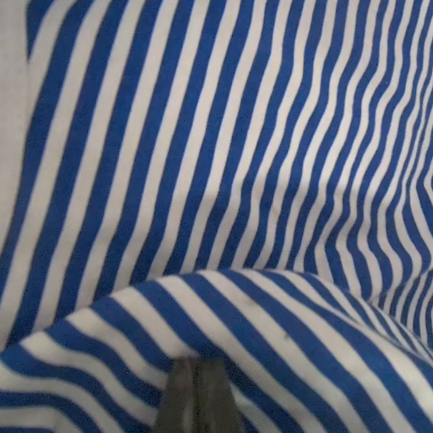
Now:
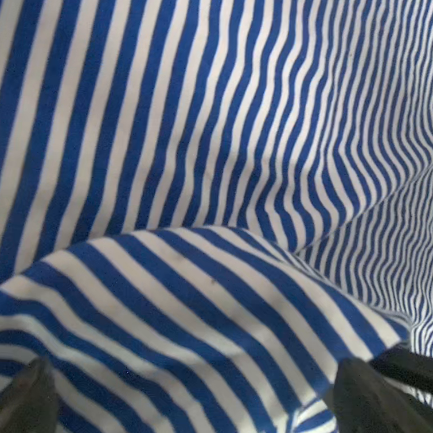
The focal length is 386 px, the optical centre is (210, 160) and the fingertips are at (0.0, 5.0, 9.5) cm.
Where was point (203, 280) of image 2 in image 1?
[276, 334]
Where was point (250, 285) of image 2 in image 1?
[326, 345]
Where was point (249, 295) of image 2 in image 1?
[324, 356]
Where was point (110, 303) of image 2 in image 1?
[178, 347]
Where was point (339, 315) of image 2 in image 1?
out of view
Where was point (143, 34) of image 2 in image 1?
[213, 64]
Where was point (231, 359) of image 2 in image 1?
[297, 421]
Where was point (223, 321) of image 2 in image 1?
[293, 380]
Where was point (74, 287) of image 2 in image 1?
[141, 328]
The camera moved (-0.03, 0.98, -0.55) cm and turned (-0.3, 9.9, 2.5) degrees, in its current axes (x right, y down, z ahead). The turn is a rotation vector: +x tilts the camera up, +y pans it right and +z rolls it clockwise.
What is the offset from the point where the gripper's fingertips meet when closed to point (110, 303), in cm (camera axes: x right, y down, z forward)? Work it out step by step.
Match in image 1: (178, 347)
Lens distortion: small
With the camera's turn undone = (178, 347) rotated by (0.3, -9.9, -2.5) degrees = (118, 352)
Shift in y = 352 - 303 = 49 px
Pixels from centre = 352 - 160 = 192 px
Depth = (focal length · move down - pixels from centre · move ahead) / shift = (386 · 0.98 - 192 · (-0.55)) / 49 = (378.28 - (-105.6)) / 49 = 483.88 / 49 = 9.9 cm
Right of the camera ≈ -2.5 cm
Down from the camera ≈ 3.4 cm
Offset = (right, down, depth) - fingertips = (-2.5, 3.4, 9.9) - (0.0, 5.0, 9.5) = (-2.5, -1.6, 0.4) cm
Between the fingers? maybe
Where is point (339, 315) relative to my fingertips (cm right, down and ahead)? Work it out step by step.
Match in image 1: out of view, so can't triangulate
Estimated depth ≈ 11.7 cm
Right of the camera ≈ 4.0 cm
Down from the camera ≈ 4.4 cm
Offset = (right, down, depth) - fingertips = (4.0, 4.4, 11.7) - (0.0, 5.0, 9.5) = (4.0, -0.6, 2.2) cm
Between the fingers? no
